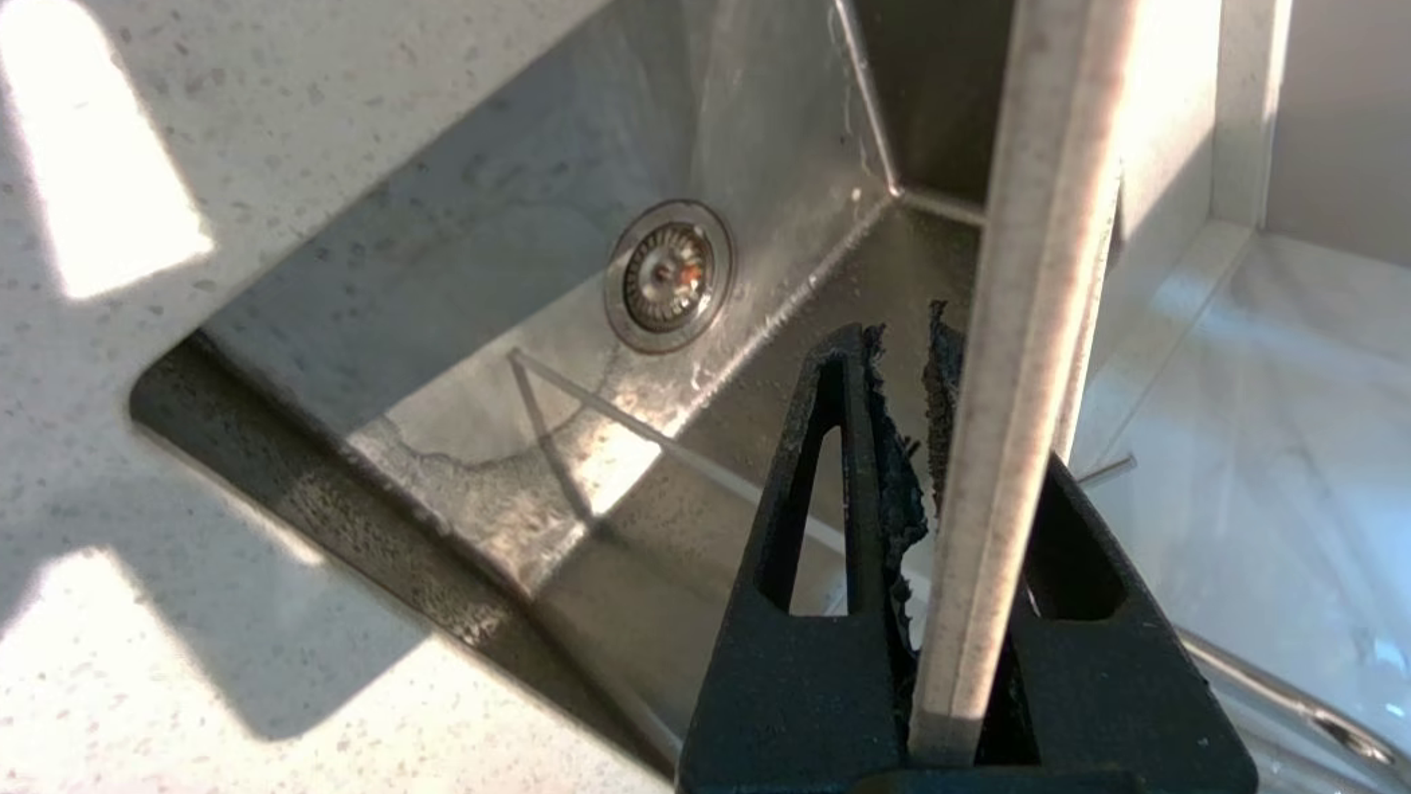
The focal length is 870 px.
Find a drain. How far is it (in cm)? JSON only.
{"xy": [666, 277], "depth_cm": 63.4}
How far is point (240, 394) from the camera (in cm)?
42.7
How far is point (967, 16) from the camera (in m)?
0.61
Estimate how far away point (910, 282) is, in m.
0.73
